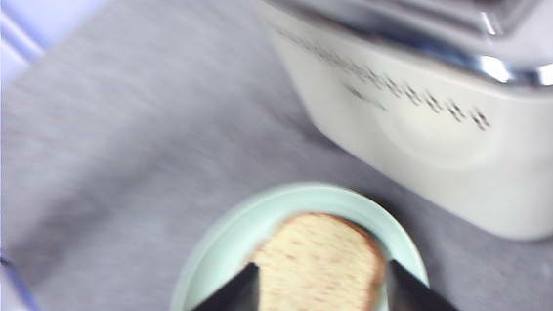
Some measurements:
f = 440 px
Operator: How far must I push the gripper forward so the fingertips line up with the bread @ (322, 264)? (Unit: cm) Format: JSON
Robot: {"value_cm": 19.1}
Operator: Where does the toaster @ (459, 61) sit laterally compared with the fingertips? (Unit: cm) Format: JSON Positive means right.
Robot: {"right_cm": 6.5}
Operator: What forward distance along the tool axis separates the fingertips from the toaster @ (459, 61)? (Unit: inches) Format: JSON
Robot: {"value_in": 4.3}
